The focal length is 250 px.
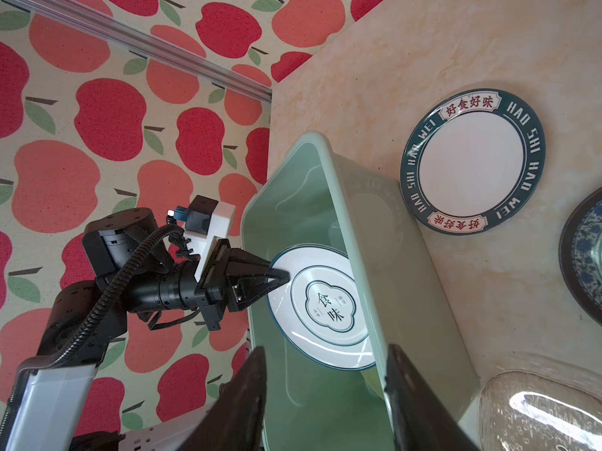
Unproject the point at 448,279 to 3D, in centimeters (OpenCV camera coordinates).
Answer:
(20.9, 7.1, 34.1)

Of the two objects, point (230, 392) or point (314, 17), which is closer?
point (230, 392)

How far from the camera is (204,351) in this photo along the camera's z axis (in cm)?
80.3

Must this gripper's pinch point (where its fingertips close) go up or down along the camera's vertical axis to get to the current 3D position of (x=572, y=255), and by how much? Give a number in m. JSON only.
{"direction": "up", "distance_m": 0.020}

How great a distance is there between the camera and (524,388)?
267 millimetres

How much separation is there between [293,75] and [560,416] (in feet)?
2.693

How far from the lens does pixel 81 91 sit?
0.616 m

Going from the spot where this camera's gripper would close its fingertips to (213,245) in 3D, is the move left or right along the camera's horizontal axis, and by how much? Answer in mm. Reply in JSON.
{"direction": "left", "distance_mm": 106}

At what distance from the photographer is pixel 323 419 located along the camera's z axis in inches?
14.95

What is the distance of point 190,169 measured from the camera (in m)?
0.761

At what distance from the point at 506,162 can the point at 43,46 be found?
2.926 feet

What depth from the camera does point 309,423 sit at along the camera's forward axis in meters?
0.372

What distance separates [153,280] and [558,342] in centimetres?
45.1

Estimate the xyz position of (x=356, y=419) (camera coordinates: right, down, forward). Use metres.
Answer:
(0.084, 0.270, 0.379)

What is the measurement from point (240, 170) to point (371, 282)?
0.713 m

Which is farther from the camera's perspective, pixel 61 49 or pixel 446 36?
pixel 61 49

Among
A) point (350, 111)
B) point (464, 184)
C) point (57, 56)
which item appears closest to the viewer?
point (464, 184)

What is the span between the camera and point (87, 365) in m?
0.311

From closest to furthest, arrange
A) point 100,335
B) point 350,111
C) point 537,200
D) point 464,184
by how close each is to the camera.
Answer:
point 537,200 < point 100,335 < point 464,184 < point 350,111

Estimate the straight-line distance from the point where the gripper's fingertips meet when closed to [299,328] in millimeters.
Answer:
278

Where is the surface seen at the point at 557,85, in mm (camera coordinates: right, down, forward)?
(287, -146, 253)

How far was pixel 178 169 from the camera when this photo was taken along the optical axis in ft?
2.437

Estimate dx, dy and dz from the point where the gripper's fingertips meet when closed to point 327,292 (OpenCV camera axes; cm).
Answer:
(2.7, 3.2, 22.9)

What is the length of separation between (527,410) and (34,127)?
3.092 ft

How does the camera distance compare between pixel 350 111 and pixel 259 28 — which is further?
pixel 259 28

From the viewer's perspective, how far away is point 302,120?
0.675m

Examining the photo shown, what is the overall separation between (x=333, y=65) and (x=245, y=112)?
377 mm
